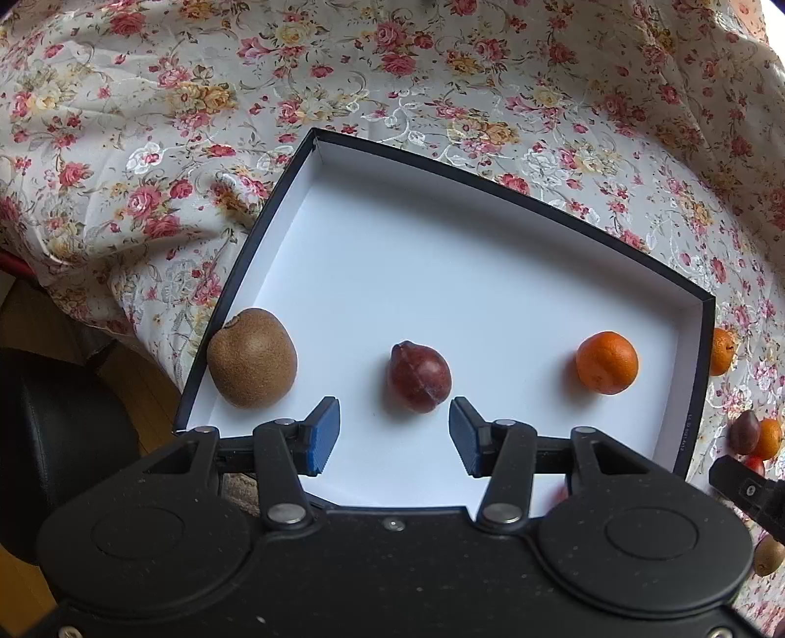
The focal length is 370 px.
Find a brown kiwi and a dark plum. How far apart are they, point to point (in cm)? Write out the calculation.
Brown kiwi: at (251, 364), depth ~ 18.2 cm
Dark plum: at (418, 377), depth ~ 19.8 cm
Difference in the image plane ~ 8.8 cm
Depth difference = 19.8 - 18.2 = 1.6 cm
Straight-line distance = sqrt(difference in the image plane**2 + depth difference**2) = sqrt(8.8**2 + 1.6**2) = 8.9 cm
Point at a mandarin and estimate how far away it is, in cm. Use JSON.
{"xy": [607, 362], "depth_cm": 19.7}
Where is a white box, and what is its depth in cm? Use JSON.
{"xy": [442, 255], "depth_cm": 24.5}
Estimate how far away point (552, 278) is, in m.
0.244
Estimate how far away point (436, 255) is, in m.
0.245
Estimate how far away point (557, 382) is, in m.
0.228
